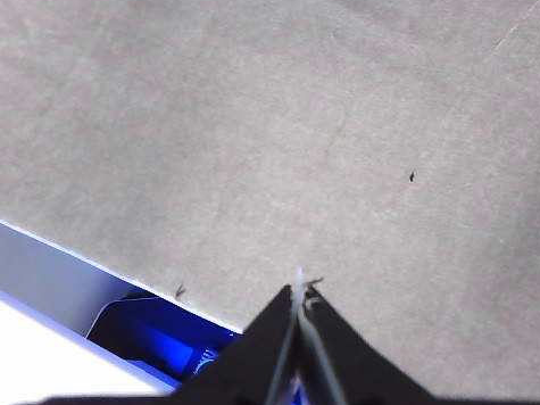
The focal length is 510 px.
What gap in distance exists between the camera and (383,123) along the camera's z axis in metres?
0.327

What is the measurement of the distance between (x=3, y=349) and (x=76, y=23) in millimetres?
235

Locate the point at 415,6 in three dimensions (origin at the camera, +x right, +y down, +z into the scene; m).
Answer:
(0.098, -0.132, 0.340)

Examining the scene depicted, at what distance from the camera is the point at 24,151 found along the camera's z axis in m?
0.373

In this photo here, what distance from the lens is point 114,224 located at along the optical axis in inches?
13.73

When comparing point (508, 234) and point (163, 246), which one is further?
point (163, 246)

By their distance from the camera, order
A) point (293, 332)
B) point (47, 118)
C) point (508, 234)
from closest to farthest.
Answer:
point (293, 332) → point (508, 234) → point (47, 118)

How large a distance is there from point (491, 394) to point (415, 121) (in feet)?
0.551

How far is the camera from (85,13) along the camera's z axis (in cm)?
38.8

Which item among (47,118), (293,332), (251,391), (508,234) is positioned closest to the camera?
(251,391)

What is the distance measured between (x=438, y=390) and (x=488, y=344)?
39 millimetres

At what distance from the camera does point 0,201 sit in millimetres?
368

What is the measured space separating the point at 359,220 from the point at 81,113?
210 mm

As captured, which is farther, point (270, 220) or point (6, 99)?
point (6, 99)

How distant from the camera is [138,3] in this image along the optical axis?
38.1 centimetres

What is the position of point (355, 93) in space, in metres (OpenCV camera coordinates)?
(0.056, -0.072, 0.335)

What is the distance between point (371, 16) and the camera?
0.344 metres

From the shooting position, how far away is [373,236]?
0.314 meters

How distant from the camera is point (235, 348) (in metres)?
0.095

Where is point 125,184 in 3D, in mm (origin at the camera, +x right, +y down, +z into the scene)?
(-97, -12, 353)

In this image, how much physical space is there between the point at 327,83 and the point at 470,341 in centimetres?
18.4

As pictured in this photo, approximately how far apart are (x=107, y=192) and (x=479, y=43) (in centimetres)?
26.5

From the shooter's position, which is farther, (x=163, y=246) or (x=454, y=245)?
(x=163, y=246)
